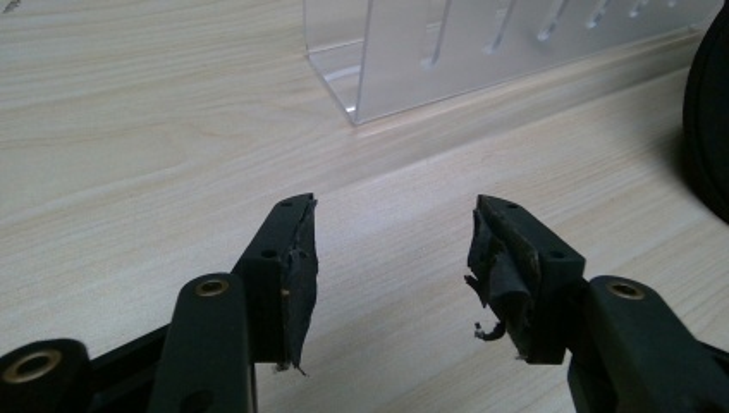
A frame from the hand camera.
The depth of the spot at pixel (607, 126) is 0.216 meters.
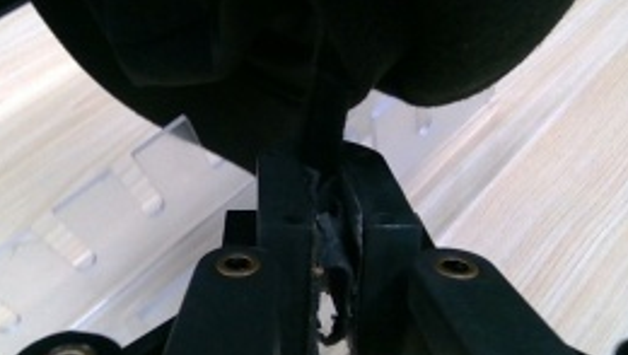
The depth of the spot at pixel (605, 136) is 0.286 meters.
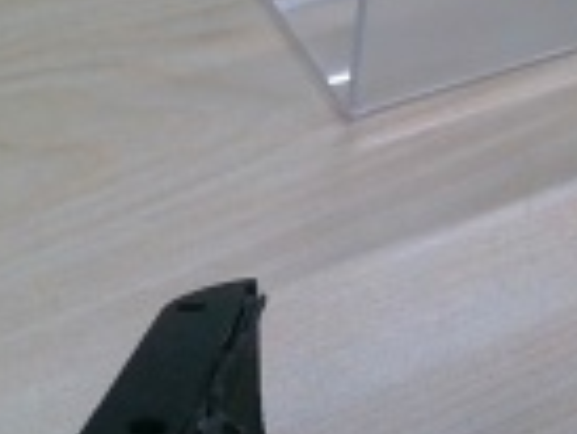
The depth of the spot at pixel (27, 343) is 0.163 meters.
